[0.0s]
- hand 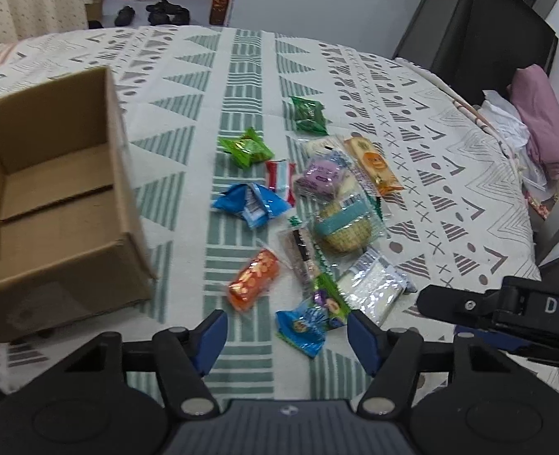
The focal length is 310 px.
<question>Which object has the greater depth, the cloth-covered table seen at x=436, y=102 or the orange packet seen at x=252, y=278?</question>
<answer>cloth-covered table</answer>
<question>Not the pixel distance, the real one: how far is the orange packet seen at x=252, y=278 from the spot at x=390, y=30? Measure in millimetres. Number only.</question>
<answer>1642</answer>
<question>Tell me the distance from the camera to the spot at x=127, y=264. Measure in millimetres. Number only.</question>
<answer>152</answer>
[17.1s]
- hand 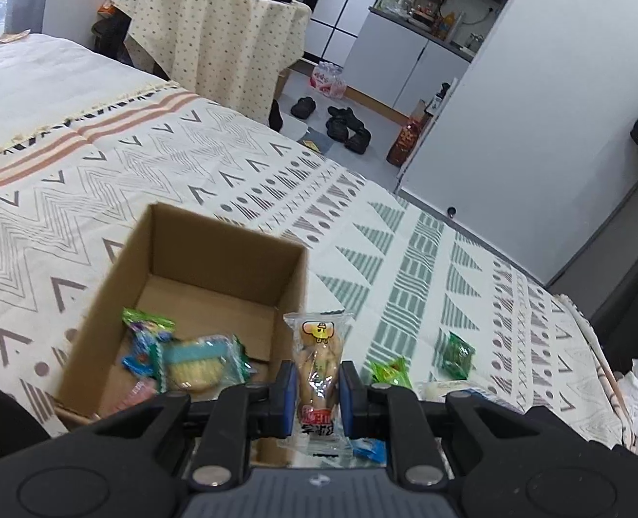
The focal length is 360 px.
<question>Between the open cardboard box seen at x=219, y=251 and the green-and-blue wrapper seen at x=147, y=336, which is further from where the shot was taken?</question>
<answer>open cardboard box</answer>
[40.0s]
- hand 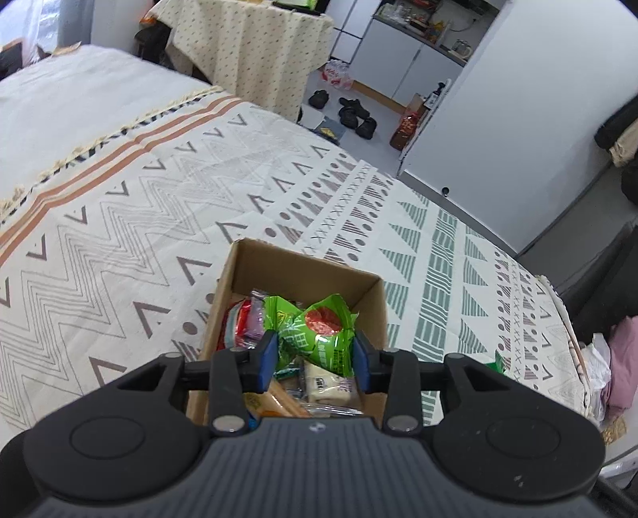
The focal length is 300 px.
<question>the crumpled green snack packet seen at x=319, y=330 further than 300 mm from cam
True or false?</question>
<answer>False</answer>
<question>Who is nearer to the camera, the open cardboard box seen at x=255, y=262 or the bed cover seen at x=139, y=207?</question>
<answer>open cardboard box</answer>
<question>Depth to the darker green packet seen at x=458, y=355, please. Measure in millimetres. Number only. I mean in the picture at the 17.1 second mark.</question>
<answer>406</answer>
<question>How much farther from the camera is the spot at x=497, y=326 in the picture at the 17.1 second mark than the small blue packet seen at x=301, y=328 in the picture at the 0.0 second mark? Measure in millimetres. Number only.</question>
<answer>290</answer>
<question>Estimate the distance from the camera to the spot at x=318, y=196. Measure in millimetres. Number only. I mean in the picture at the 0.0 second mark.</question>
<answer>299</answer>
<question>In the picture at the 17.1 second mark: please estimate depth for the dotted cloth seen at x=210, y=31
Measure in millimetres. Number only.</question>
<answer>720</answer>
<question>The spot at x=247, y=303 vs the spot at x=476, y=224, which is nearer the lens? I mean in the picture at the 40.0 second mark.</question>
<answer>spot at x=247, y=303</answer>
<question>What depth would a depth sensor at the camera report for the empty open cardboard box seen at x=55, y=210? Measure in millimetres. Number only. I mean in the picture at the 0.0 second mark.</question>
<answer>226</answer>
